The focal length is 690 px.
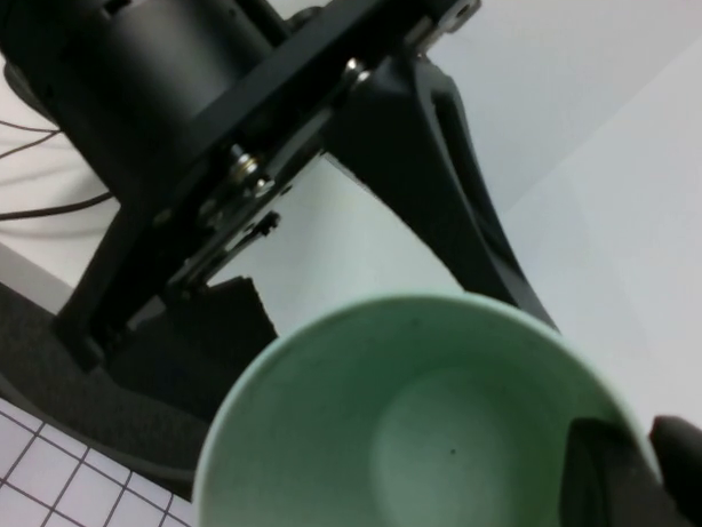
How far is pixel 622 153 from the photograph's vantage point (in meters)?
0.828

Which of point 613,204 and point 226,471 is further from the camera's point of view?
point 613,204

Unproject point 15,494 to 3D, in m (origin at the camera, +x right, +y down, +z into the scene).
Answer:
(-0.223, 0.154, 0.460)

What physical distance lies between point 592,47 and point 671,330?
0.338 m

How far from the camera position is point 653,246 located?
2.677 ft

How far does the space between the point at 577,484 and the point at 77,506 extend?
461 millimetres

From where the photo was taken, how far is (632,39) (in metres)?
0.787

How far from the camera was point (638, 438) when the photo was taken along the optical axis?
98mm

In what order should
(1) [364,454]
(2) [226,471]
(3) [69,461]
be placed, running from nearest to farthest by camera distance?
(2) [226,471] → (1) [364,454] → (3) [69,461]

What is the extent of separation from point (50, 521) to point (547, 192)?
664 millimetres

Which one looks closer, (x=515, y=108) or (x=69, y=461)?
(x=69, y=461)

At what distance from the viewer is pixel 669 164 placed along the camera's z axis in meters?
0.809

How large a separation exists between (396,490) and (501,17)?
71.7 centimetres

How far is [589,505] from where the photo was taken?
9.6cm

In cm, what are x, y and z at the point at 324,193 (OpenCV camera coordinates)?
(-3.4, -9.0, 88.6)

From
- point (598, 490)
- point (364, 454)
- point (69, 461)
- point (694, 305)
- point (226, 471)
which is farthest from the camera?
point (694, 305)

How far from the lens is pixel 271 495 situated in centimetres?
15.8

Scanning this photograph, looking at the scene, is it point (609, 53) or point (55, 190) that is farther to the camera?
point (609, 53)

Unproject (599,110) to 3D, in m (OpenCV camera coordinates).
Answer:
(0.295, -0.182, 0.830)

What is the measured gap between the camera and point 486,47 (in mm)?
821

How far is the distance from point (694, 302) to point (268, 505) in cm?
76.0

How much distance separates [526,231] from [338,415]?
2.479 feet

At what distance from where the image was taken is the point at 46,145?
581 mm
